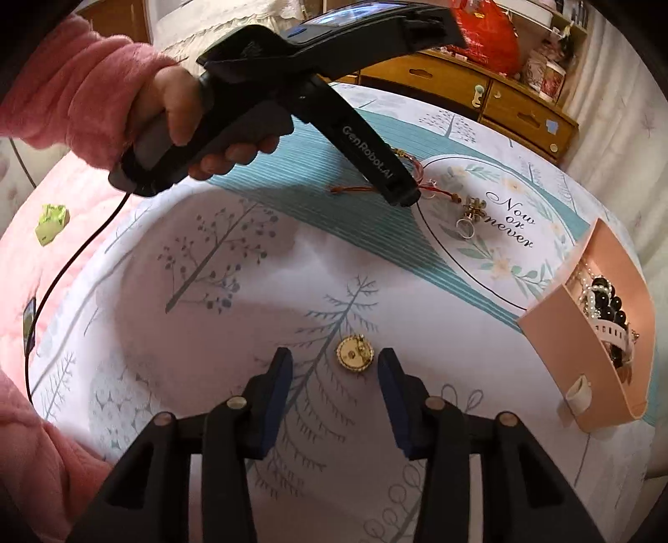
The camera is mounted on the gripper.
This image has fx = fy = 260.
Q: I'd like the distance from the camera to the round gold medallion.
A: About 5.1 in.
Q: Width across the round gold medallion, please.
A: My estimate is 0.7 in.
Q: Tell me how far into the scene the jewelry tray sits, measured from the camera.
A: It's roughly 4.3 in from the lens.
